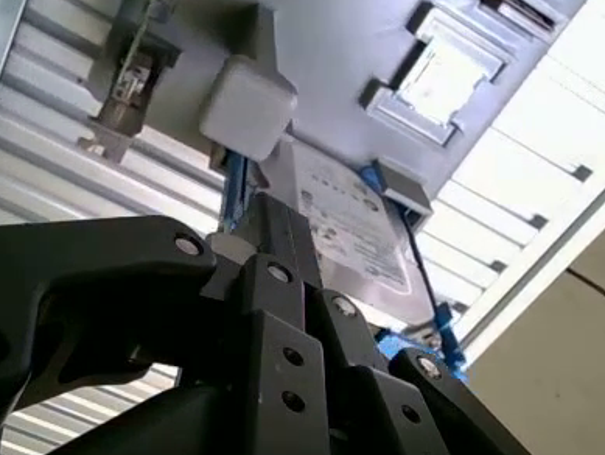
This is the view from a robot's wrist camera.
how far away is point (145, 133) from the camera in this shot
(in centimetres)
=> Point (145, 133) sits 36.5 centimetres from the camera.
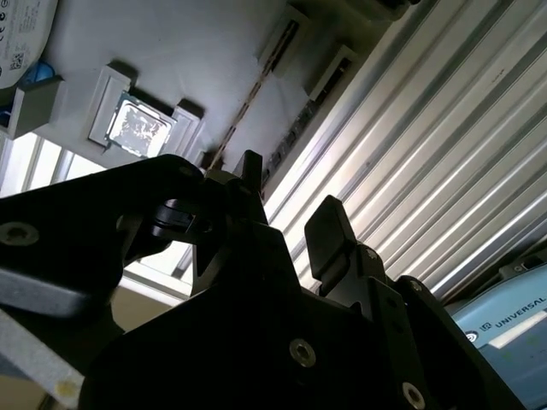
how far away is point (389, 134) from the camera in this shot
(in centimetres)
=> Point (389, 134) sits 24.5 centimetres from the camera.
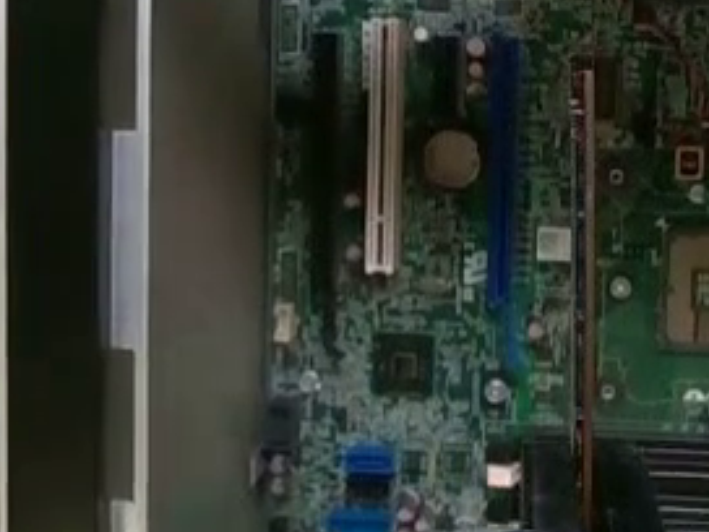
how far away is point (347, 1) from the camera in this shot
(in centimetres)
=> Point (347, 1) sits 35.5 centimetres from the camera.
